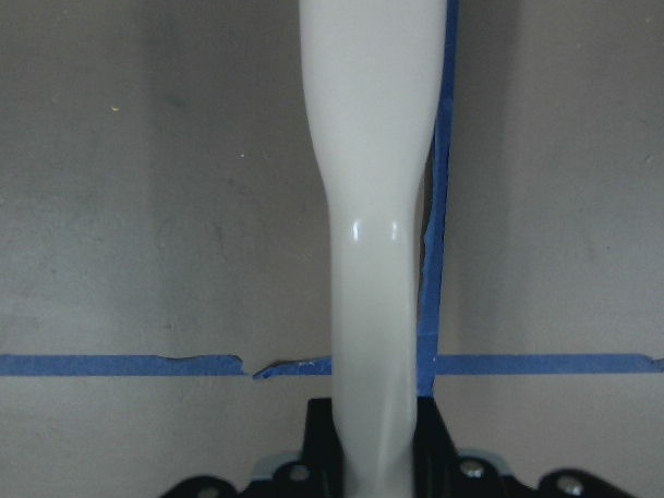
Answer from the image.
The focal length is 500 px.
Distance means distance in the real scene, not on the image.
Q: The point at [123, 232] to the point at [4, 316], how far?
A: 6.5 cm
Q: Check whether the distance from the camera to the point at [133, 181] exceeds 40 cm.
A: No
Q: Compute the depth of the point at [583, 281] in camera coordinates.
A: 22.5 cm
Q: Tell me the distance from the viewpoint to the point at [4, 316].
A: 21.8 cm
